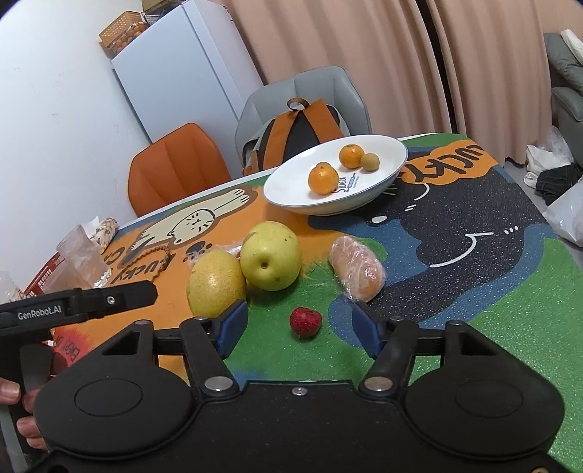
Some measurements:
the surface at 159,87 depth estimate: 38.6 inches
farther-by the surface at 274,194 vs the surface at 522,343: 9.1 inches
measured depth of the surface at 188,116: 41.9 inches
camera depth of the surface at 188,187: 44.7 inches
